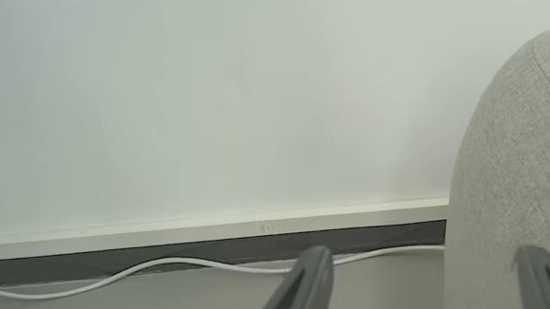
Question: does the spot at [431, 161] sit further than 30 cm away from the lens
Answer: Yep

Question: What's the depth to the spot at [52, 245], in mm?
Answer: 577 mm

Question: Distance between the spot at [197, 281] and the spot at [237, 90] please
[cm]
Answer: 22.5 cm

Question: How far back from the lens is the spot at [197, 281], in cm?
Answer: 55.2 cm

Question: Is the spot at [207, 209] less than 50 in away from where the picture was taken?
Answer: Yep

